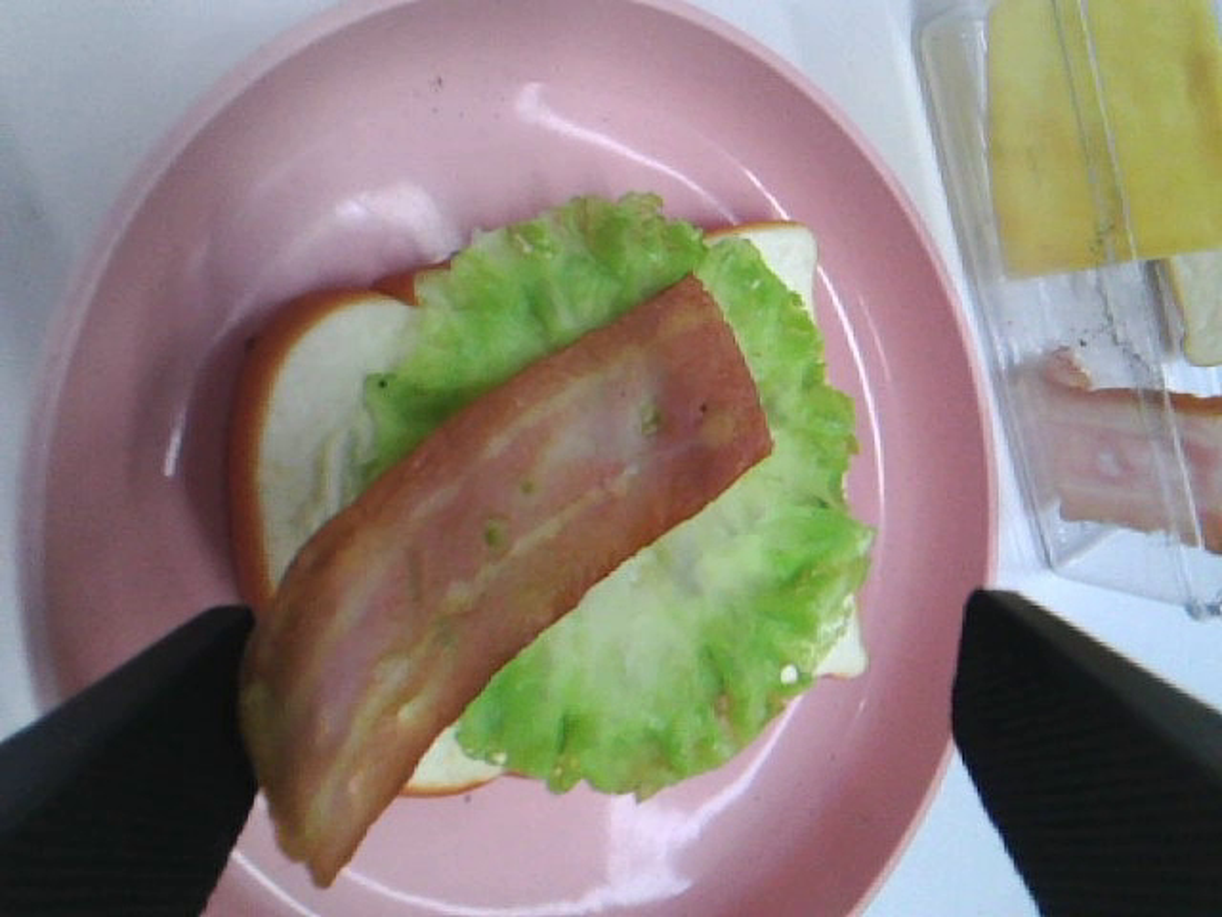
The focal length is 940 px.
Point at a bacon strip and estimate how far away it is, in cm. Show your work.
Pixel: (617, 434)
Endpoints: (393, 466), (547, 623)
Span in the image = √((547 − 393)² + (623 − 466)²) = 220 px
Physical span ≈ 3.7 cm
Depth = focal length × physical span / span in the image = 940 × 3.7 / 220 = 15.8 cm
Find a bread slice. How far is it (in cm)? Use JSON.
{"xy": [298, 430], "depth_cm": 15.8}
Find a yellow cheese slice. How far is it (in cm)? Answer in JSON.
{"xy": [1110, 176], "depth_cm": 23.9}
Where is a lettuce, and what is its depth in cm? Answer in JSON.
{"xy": [684, 650], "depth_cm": 19.3}
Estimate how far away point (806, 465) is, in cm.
20.8
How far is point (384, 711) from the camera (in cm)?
12.0
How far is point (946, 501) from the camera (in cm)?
23.9
